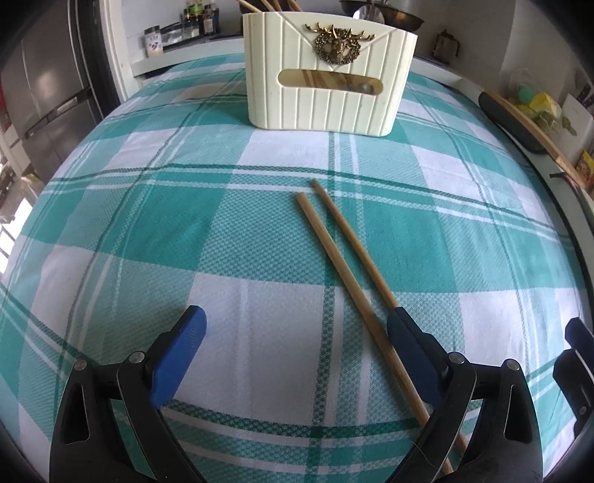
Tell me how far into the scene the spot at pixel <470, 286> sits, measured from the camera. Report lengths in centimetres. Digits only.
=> 12.8
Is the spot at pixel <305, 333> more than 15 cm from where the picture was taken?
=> No.
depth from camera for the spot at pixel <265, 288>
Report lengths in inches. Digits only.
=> 4.9
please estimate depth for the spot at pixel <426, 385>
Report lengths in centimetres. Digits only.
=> 6.5
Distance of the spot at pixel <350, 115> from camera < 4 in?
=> No.
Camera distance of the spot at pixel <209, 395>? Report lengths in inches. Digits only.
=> 3.6
